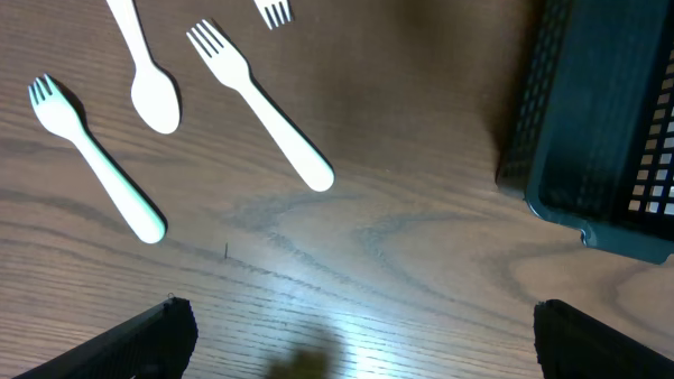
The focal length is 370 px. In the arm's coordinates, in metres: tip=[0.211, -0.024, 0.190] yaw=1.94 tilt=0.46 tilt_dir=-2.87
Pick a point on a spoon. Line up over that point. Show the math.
Spoon: pixel (156, 101)
Where the gripper would land: (345, 231)
Gap right in the image ~ -0.152 m
Gap up in the image ~ 0.102 m
Image right, in the arm's axes = (cos(yaw), sin(yaw)) = (cos(1.94), sin(1.94)) = (-0.361, 0.933)
Image up, in the arm's axes = (-sin(yaw), cos(yaw)) = (-0.933, -0.361)
Move = gap right * image right + gap up * image up = -0.152 * (-0.361, 0.933) + 0.102 * (-0.933, -0.361) = (-0.040, -0.179) m
Goal = tip + move = (0.211, -0.024) + (-0.040, -0.179) = (0.171, -0.203) m
Distance to move = sqrt((-0.040)**2 + (-0.179)**2) = 0.183 m
Lined up to begin with (within 0.02 m)? 0.183 >= 0.02, so no
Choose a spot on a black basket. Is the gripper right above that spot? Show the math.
Black basket: pixel (609, 159)
Where the gripper would land: (345, 231)
Gap right in the image ~ 0.216 m
Gap up in the image ~ 0.062 m
Image right, in the arm's axes = (cos(yaw), sin(yaw)) = (cos(1.94), sin(1.94)) = (-0.361, 0.933)
Image up, in the arm's axes = (-sin(yaw), cos(yaw)) = (-0.933, -0.361)
Move = gap right * image right + gap up * image up = 0.216 * (-0.361, 0.933) + 0.062 * (-0.933, -0.361) = (-0.136, 0.179) m
Goal = tip + move = (0.211, -0.024) + (-0.136, 0.179) = (0.075, 0.155) m
Distance to move = sqrt((-0.136)**2 + 0.179**2) = 0.225 m
Lined up (within 0.02 m)? 0.225 >= 0.02, so no
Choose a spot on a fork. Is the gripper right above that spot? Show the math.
Fork: pixel (58, 118)
Where the gripper would land: (345, 231)
Gap right in the image ~ -0.226 m
Gap up in the image ~ 0.086 m
Image right, in the arm's axes = (cos(yaw), sin(yaw)) = (cos(1.94), sin(1.94)) = (-0.361, 0.933)
Image up, in the arm's axes = (-sin(yaw), cos(yaw)) = (-0.933, -0.361)
Move = gap right * image right + gap up * image up = -0.226 * (-0.361, 0.933) + 0.086 * (-0.933, -0.361) = (0.001, -0.242) m
Goal = tip + move = (0.211, -0.024) + (0.001, -0.242) = (0.212, -0.266) m
Distance to move = sqrt(0.001**2 + (-0.242)**2) = 0.242 m
Lined up (within 0.02 m)? 0.242 >= 0.02, so no
